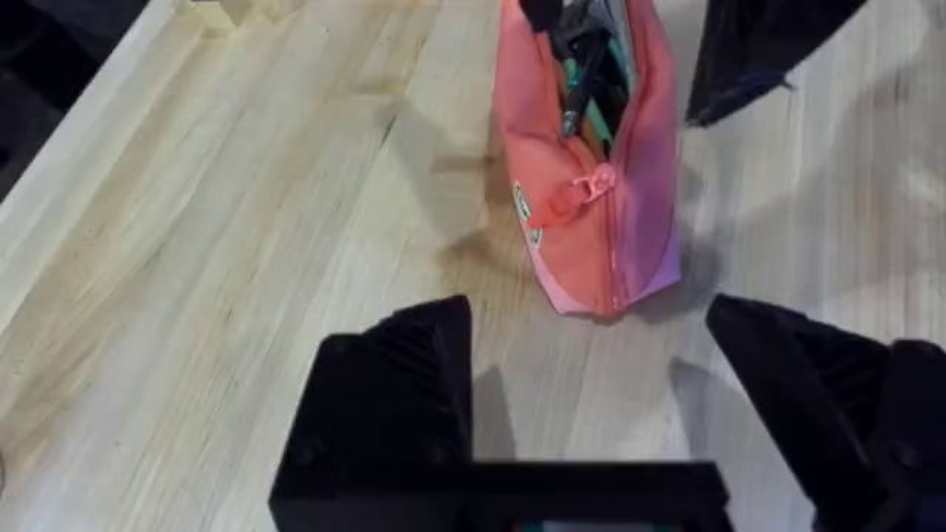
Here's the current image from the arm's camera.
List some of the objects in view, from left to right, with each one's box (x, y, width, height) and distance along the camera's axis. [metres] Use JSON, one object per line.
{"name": "pink pencil case", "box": [494, 0, 186, 316], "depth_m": 0.270}
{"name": "black pen", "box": [562, 31, 47, 106], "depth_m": 0.284}
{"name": "green pen", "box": [563, 58, 50, 88], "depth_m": 0.339}

